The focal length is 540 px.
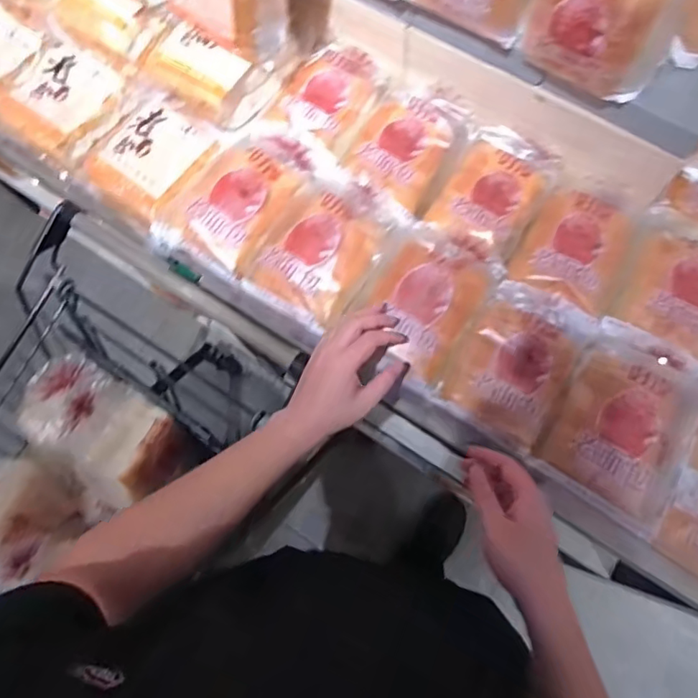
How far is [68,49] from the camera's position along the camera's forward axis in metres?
0.801

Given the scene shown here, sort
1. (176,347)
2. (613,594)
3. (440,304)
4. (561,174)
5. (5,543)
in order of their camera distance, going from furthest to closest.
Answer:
(176,347) → (613,594) → (5,543) → (561,174) → (440,304)

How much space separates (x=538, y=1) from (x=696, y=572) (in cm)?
62.3

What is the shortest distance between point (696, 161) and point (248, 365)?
1.229m

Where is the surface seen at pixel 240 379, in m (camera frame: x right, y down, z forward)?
(-0.300, 0.072, 1.598)

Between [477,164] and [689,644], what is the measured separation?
4.186 ft

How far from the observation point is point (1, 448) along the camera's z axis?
3.113 ft

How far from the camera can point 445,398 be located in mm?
621

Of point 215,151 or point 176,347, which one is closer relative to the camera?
point 215,151

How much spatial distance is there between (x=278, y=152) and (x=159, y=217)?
0.180 meters

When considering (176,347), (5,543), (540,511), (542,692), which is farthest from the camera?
(176,347)

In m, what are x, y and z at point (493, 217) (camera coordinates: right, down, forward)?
(0.194, -0.178, 0.681)

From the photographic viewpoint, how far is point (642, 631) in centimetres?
133.7

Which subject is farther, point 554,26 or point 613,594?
point 613,594

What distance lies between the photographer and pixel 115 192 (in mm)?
754

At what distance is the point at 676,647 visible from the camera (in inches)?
50.89

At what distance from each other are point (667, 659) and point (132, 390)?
1351 millimetres

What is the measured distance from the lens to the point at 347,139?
74.0 centimetres

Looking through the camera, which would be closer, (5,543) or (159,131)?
(159,131)

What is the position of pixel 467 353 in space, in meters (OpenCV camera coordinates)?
(0.144, 0.001, 0.638)

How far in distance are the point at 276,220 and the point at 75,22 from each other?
41.1 cm

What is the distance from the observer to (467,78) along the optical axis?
75.5cm

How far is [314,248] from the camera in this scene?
67.5cm
